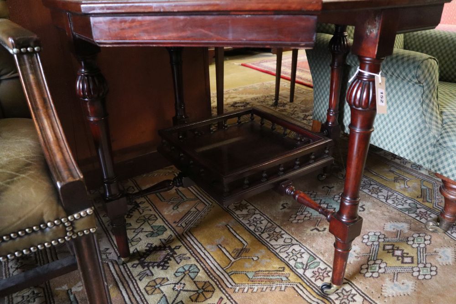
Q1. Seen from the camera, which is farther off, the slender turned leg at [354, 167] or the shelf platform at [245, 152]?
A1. From the camera's viewpoint, the farther of the slender turned leg at [354, 167] and the shelf platform at [245, 152] is the shelf platform.

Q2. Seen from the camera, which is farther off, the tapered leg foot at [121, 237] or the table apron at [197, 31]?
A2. From the camera's viewpoint, the farther of the tapered leg foot at [121, 237] and the table apron at [197, 31] is the tapered leg foot.

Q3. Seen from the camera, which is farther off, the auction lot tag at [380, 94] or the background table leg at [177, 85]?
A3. From the camera's viewpoint, the farther of the auction lot tag at [380, 94] and the background table leg at [177, 85] is the background table leg.

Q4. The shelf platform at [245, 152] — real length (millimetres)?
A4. At its longest, the shelf platform at [245, 152] measures roughly 561 millimetres.

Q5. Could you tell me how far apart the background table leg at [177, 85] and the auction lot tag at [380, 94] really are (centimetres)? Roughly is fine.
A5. The distance from the background table leg at [177, 85] to the auction lot tag at [380, 94] is 88 centimetres.

